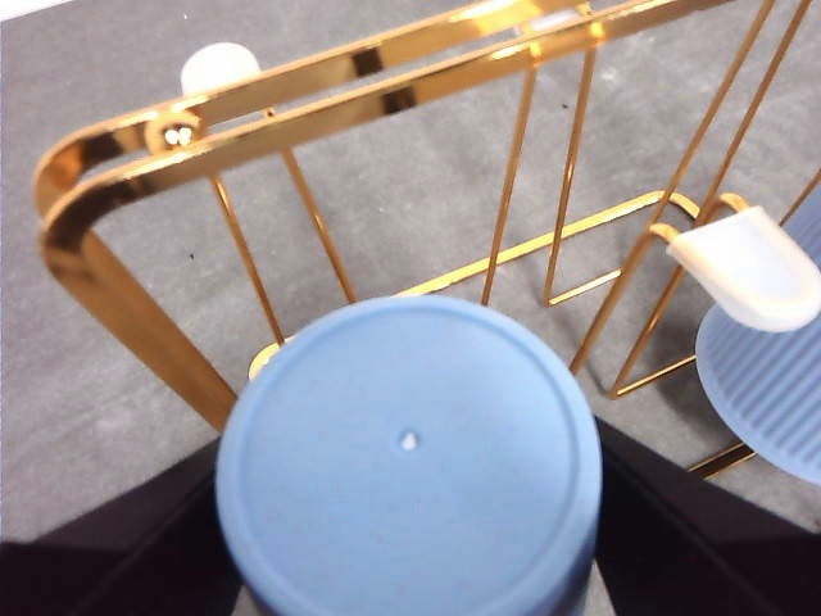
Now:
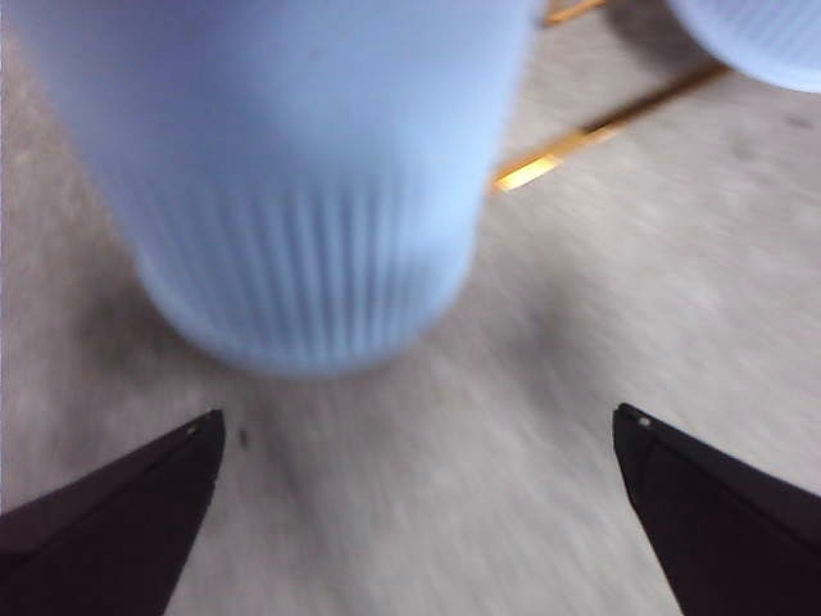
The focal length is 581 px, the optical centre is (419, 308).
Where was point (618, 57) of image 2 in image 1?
[677, 427]
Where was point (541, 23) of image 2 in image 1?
[608, 395]
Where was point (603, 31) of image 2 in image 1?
[660, 404]
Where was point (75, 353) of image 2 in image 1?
out of view
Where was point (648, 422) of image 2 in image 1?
on the gripper
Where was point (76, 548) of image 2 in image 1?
on the gripper
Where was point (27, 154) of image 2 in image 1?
hidden
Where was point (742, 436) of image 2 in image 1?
out of view
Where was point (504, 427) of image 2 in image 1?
out of view
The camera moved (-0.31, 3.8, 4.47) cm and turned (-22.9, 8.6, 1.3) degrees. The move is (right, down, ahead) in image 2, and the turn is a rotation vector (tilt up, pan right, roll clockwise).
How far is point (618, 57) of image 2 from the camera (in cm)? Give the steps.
In image 1: (677, 427)
Lens distortion: small
Without the rotation = (677, 427) rotated by (22.9, -8.6, -1.3) degrees = (578, 186)
Parallax in y = 186 - 57 = 129 px
Pixels from centre = 186 - 308 = -122 px
Depth = (focal length · move down - pixels from centre · move ahead) / parallax = (581 · 3.8 - (-122) · 4.47) / 129 = (2207.8 - (-545.34)) / 129 = 2753.14 / 129 = 21.3 cm
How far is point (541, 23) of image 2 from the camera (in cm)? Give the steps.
In image 1: (608, 395)
Lens distortion: small
Without the rotation = (608, 395) rotated by (22.9, -8.6, -1.3) degrees = (517, 156)
Parallax in y = 156 - 23 = 133 px
Pixels from centre = 156 - 308 = -152 px
Depth = (focal length · move down - pixels from centre · move ahead) / parallax = (581 · 3.8 - (-152) · 4.47) / 133 = (2207.8 - (-679.44)) / 133 = 2887.24 / 133 = 21.7 cm
